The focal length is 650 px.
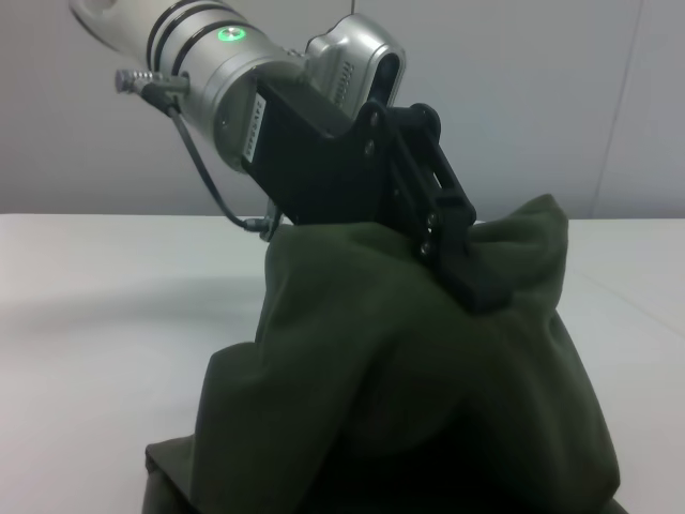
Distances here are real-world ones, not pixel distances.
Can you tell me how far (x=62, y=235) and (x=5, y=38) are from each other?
0.755 feet

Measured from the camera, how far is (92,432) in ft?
1.185

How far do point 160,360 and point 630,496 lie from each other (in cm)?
29.7

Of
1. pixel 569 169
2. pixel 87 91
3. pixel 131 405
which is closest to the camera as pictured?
pixel 131 405

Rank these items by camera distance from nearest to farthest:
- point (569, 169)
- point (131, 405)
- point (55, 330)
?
point (131, 405) → point (55, 330) → point (569, 169)

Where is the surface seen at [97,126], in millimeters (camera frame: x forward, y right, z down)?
(749, -288, -150)

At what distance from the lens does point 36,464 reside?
0.332 meters

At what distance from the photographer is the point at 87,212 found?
2.552 feet

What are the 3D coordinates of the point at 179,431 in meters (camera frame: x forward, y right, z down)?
(0.369, -0.096, 0.098)

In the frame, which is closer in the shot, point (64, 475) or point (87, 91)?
point (64, 475)

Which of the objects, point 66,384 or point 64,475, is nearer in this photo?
point 64,475

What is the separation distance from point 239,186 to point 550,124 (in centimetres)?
42.7

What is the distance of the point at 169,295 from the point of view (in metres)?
0.541

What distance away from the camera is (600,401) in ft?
1.437

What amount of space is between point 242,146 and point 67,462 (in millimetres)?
187

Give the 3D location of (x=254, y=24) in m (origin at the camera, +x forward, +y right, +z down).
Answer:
(0.757, -0.110, -0.272)

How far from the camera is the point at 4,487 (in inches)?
12.37

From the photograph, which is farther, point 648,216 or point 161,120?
point 648,216

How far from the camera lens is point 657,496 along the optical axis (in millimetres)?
345

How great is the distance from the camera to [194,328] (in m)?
0.488

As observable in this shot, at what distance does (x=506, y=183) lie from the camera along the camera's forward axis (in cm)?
90.2

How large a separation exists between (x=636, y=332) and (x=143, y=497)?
16.45 inches

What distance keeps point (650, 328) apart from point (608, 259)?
18.7 cm
